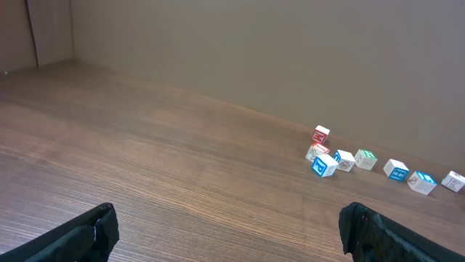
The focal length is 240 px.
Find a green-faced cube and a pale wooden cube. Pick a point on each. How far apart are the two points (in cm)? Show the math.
Green-faced cube: at (365, 159), depth ~ 49.6 cm
Pale wooden cube: at (422, 183), depth ~ 46.8 cm
Gap in the image plane ~ 10.9 cm
Depth gap = 49.6 - 46.8 = 2.8 cm
Total distance = sqrt(gap in the image plane**2 + depth gap**2) = sqrt(10.9**2 + 2.8**2) = 11.3 cm
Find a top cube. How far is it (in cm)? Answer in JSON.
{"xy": [322, 132], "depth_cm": 54.7}
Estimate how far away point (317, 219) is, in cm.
34.7
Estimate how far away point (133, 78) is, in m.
0.629
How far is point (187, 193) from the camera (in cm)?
33.1
